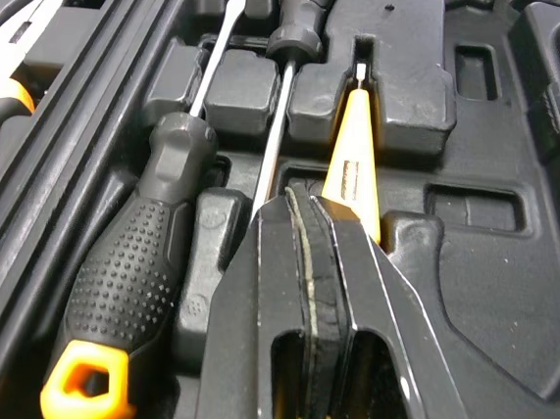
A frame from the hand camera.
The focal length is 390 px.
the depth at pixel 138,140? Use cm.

12.1 centimetres

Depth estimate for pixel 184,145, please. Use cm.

11.2 centimetres

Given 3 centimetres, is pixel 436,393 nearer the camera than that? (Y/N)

N

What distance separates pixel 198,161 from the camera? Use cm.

11.3 centimetres

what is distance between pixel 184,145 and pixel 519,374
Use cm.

10.4 centimetres

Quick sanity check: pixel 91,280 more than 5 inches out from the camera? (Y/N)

N

